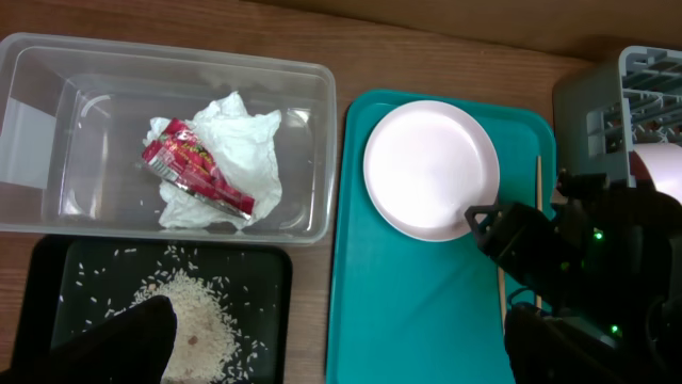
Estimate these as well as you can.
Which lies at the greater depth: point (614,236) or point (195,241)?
point (195,241)
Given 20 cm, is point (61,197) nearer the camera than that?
Nope
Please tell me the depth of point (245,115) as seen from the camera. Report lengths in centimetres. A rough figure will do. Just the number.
42
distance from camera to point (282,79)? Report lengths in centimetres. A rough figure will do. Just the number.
39
